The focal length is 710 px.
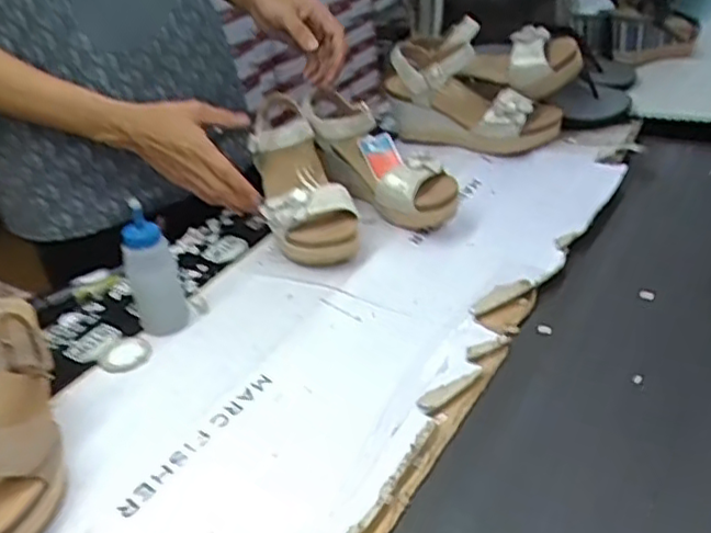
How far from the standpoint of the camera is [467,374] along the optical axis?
628mm

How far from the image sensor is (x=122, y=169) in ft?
3.009

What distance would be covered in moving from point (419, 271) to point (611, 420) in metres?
0.262

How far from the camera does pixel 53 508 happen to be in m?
0.514

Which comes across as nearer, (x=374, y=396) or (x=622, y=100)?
(x=374, y=396)

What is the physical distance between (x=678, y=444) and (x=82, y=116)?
733 millimetres

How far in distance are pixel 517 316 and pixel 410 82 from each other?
1.469 feet

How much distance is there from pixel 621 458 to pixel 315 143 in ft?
1.680

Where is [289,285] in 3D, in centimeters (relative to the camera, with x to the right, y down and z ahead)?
(-7.2, 2.1, 76.9)

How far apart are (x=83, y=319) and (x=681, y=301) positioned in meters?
0.612

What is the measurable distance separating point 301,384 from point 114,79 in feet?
1.650

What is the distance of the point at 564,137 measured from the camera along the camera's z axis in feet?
3.152

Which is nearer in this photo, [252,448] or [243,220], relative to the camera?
[252,448]

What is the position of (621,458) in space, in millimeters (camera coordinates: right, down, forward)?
(228, 165, 606)

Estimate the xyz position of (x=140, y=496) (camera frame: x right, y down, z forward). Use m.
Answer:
(-0.164, 0.176, 0.542)

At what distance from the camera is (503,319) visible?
69.5 centimetres

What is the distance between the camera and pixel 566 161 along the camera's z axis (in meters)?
0.930

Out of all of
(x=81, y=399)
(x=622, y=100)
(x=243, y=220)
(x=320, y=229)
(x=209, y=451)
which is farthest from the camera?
(x=622, y=100)

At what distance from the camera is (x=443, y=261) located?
0.804m

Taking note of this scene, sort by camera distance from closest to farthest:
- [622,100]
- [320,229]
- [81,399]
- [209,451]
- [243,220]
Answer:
1. [209,451]
2. [81,399]
3. [320,229]
4. [243,220]
5. [622,100]

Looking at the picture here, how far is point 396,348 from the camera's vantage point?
0.679m

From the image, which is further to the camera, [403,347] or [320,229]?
[320,229]

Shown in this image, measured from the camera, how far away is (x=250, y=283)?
2.566ft
